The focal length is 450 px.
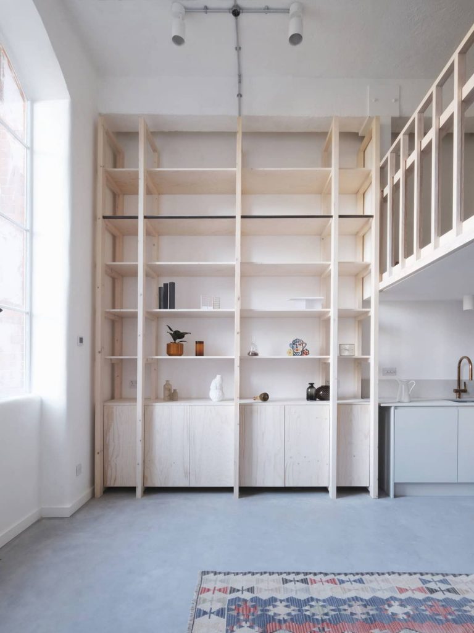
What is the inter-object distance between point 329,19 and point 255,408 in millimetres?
3175

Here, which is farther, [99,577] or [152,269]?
[152,269]

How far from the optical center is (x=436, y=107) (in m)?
2.77

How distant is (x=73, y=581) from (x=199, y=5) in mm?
3852

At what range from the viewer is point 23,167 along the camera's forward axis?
11.3ft

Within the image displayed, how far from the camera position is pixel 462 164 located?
7.63 feet

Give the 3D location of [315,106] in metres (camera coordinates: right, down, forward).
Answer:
(0.71, -1.90, 4.08)

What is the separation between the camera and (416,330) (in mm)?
4512

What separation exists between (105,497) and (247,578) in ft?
6.12

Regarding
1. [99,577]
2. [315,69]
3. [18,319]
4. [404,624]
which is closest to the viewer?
[404,624]

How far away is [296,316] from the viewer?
4.47m

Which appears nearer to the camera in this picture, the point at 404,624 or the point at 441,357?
the point at 404,624

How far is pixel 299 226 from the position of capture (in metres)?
4.25

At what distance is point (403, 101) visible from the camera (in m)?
4.11

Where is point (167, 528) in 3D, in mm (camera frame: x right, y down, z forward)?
(-490, 1496, 3186)

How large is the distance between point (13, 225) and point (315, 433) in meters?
2.96

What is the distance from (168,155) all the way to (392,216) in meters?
2.29

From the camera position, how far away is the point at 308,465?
3996mm

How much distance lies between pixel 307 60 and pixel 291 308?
2.19m

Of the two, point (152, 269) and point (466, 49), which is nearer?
point (466, 49)

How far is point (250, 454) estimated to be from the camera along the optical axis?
157 inches

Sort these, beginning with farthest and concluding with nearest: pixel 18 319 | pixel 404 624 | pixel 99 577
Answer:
1. pixel 18 319
2. pixel 99 577
3. pixel 404 624

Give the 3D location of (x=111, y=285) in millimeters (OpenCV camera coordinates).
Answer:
(-1222, -297, 4391)
